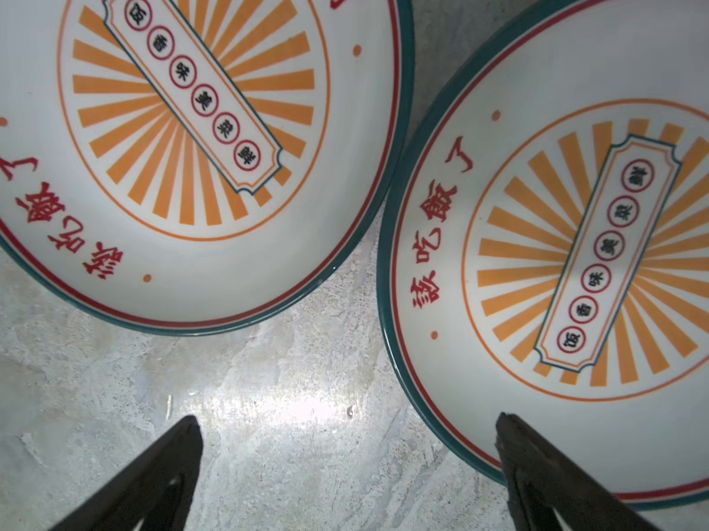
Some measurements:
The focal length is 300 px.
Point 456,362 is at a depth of 14 cm.
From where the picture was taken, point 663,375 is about 14 cm away.
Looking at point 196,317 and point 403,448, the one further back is point 403,448.
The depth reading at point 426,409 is 13 cm.
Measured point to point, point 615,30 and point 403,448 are 20 cm apart.
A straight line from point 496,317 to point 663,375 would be 8 cm long.
